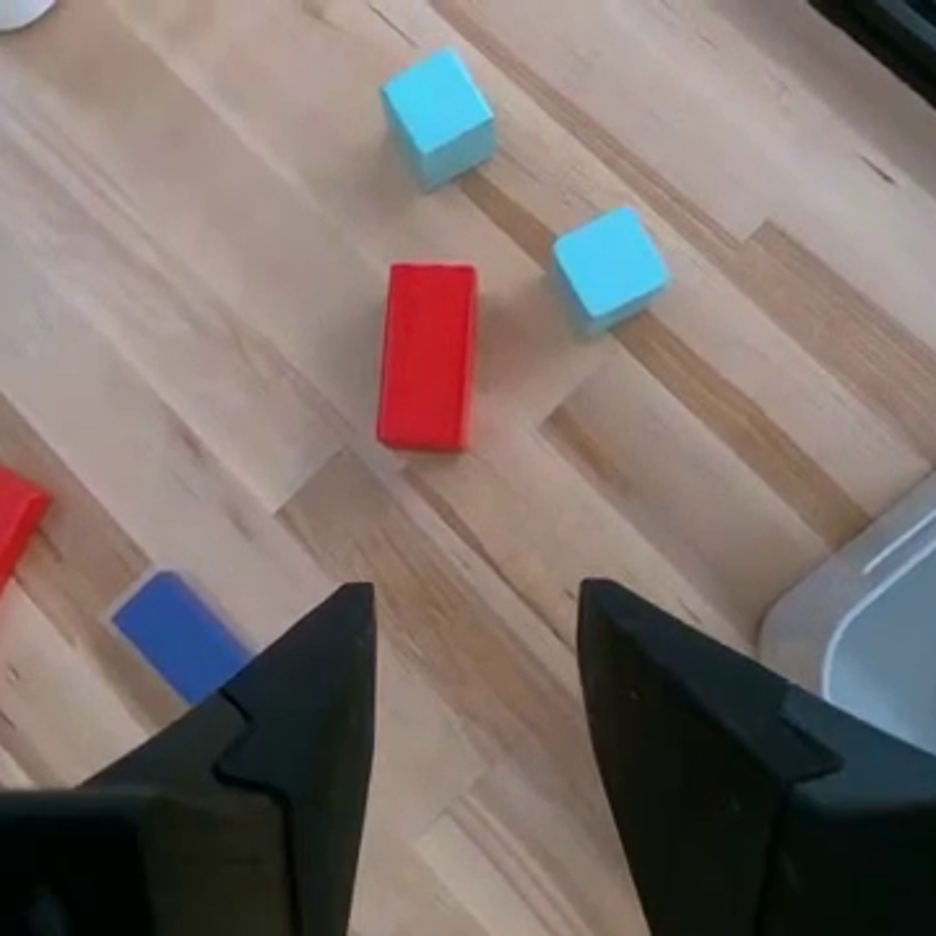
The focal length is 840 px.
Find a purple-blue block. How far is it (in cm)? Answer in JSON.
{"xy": [167, 622], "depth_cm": 29.8}
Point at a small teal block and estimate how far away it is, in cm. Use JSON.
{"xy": [438, 113], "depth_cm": 28.9}
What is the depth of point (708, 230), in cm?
30.8
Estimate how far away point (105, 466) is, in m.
0.318
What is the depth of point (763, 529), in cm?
29.6
